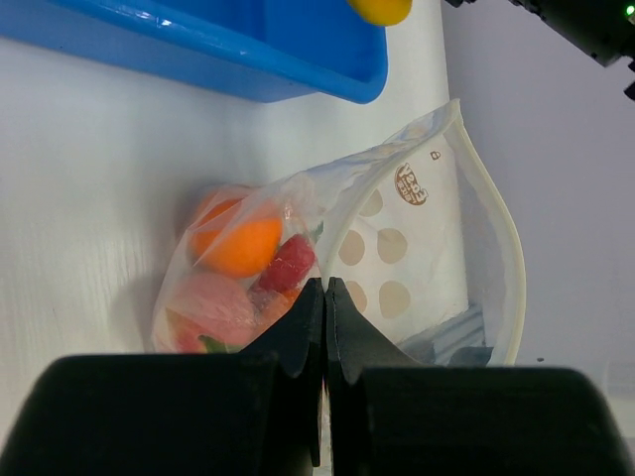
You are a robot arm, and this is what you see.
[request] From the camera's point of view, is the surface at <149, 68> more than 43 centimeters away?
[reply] No
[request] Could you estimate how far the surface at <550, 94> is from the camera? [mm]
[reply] 635 millimeters
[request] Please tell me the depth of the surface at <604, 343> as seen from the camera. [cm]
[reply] 61.0 centimeters
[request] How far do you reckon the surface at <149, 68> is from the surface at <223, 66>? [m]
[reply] 0.064 meters
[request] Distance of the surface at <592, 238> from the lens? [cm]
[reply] 61.0 centimeters
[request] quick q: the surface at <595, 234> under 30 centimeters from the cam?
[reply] No
